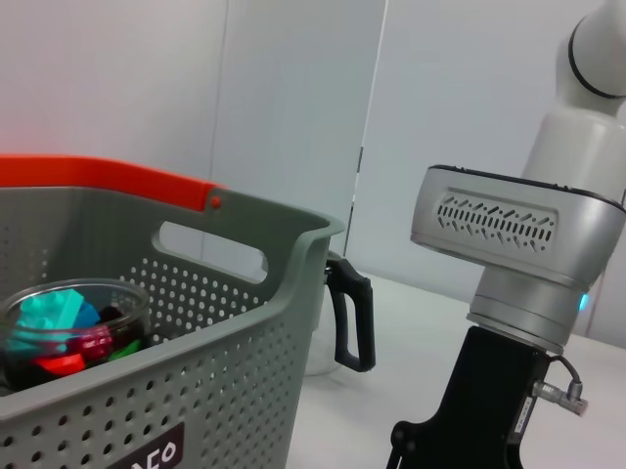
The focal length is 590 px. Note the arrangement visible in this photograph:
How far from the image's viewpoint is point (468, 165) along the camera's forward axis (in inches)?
35.38

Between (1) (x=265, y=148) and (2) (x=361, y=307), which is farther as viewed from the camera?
(1) (x=265, y=148)

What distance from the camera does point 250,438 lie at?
1.110 feet

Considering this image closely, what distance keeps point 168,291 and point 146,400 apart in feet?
0.775

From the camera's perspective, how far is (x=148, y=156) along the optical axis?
1.896ft

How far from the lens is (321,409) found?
0.530m

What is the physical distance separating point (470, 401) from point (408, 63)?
67.6 cm

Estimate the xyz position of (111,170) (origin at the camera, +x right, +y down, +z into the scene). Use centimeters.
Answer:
(-16.0, -5.6, 49.2)

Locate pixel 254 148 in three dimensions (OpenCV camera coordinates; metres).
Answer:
(-0.063, -0.110, 0.719)

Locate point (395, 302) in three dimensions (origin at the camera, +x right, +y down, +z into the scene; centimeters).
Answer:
(12.8, 9.2, 86.1)

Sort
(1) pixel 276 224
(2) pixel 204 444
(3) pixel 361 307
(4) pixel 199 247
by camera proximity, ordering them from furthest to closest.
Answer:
(4) pixel 199 247, (3) pixel 361 307, (1) pixel 276 224, (2) pixel 204 444

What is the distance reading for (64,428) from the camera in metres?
0.217

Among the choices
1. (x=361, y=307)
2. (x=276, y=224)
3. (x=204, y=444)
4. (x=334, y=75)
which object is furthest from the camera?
(x=334, y=75)

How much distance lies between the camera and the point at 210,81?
62.4 cm

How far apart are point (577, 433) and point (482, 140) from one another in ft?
1.508

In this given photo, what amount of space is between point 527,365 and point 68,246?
1.178 feet

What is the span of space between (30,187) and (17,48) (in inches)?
4.02

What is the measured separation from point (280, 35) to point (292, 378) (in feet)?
1.529

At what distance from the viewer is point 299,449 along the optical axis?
1.530 feet

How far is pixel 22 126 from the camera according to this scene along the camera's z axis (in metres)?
0.462

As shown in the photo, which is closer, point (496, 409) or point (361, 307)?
point (496, 409)

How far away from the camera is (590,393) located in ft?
2.159

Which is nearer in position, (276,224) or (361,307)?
(276,224)
